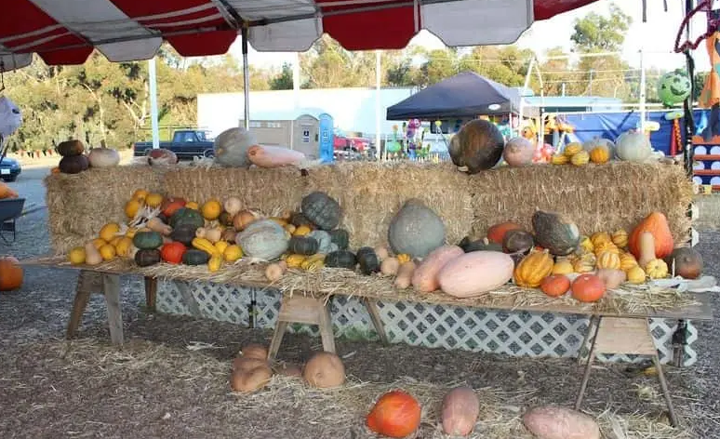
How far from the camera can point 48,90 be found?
37.8m

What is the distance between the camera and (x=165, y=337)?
572 cm

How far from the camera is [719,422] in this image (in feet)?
12.4

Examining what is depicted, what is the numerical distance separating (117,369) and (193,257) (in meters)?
1.01

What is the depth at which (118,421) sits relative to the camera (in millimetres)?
3898

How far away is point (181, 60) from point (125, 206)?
5287 cm

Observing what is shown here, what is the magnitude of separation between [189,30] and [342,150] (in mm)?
18816

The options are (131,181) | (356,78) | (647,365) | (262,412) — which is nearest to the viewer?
(262,412)

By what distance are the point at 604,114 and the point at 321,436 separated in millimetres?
17496

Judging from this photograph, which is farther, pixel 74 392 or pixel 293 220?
pixel 293 220

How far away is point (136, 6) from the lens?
240 inches

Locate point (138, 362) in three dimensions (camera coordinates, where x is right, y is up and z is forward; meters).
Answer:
(-1.71, -1.10, 4.91)

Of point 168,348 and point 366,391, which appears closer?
point 366,391

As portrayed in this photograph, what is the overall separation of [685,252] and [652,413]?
1.07 m

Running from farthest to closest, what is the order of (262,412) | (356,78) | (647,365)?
(356,78) > (647,365) > (262,412)

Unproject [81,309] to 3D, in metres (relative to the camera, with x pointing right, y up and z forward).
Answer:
(-2.38, -0.77, 5.43)

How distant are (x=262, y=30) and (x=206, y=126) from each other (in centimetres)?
2942

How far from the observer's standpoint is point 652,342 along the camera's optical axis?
12.0ft

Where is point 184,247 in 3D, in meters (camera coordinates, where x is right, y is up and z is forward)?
(-1.40, -0.23, 5.08)

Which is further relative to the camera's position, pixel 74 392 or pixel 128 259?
pixel 128 259

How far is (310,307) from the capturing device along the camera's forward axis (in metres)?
4.49

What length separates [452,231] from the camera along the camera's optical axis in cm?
504

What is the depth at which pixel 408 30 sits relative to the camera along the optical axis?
5.93 metres
